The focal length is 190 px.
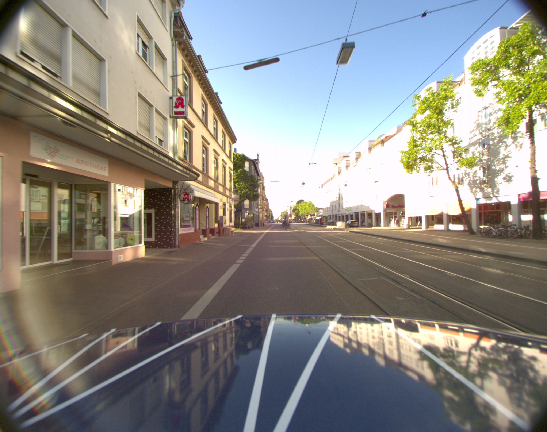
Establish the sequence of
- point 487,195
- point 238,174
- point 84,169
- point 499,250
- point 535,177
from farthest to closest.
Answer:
point 238,174 → point 487,195 → point 535,177 → point 499,250 → point 84,169

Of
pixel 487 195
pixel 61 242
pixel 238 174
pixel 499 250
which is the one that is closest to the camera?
pixel 61 242

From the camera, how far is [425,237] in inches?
642

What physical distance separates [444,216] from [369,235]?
11.6 m

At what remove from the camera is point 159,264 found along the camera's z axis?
23.5ft

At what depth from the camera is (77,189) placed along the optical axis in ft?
20.6

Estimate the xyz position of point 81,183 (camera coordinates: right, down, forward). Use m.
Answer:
(-5.54, -1.00, 5.51)

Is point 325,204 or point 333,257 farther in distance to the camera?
point 325,204

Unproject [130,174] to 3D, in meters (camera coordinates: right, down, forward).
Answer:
(-5.35, -1.61, 7.15)

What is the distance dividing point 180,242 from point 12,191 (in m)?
7.07

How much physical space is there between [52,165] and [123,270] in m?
3.44

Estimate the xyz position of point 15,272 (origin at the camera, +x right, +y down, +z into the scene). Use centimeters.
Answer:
(-531, 111, 393)

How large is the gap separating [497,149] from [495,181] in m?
2.86

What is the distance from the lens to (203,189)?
14.3 m

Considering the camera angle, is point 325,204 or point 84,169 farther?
point 325,204

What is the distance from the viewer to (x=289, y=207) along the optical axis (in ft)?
120

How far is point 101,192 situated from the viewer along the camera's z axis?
7.46 meters

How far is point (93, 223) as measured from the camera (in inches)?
279

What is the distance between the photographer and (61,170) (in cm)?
482

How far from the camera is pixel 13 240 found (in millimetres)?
3941

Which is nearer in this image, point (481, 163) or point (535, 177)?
point (535, 177)

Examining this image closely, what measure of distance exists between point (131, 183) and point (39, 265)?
12.1 feet

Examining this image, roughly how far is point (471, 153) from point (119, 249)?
1178 inches
